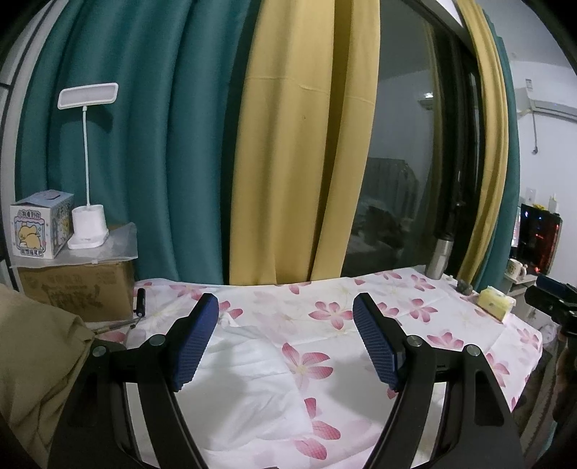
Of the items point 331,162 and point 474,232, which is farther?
point 474,232

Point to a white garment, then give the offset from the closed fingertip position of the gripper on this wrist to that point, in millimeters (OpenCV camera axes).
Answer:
(231,389), offset (-66, 146, 78)

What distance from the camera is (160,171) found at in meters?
0.378

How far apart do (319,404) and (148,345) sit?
0.937 ft

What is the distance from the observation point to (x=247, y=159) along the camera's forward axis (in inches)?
16.78

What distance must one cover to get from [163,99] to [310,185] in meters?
0.384

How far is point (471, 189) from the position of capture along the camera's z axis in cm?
83.0

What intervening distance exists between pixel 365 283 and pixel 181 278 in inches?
20.03

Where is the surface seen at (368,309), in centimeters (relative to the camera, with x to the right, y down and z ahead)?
(3.8, 3.5, 9.5)

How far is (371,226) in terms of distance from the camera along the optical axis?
98.2 centimetres

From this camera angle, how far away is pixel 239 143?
41.4 centimetres

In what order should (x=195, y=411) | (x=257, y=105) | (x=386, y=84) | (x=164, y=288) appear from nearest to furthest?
(x=195, y=411)
(x=257, y=105)
(x=164, y=288)
(x=386, y=84)

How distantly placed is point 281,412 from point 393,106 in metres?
1.195

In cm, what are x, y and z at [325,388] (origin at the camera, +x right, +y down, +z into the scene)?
(5.7, 23.4, 27.6)

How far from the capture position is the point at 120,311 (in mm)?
313

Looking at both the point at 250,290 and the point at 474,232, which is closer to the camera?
the point at 250,290

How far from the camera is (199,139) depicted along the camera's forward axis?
15.23 inches

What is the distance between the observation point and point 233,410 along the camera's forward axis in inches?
7.26
